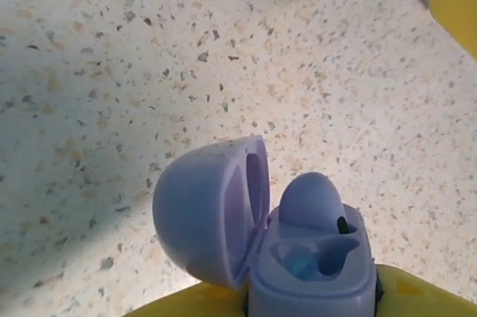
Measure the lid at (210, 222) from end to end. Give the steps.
Physical span ≈ 2.4 cm
Endpoints: (210, 144), (210, 282)
Span in the image = 282 - 144 = 138 px
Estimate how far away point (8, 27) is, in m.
0.11
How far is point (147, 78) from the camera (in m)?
0.14
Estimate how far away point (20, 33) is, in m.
0.11
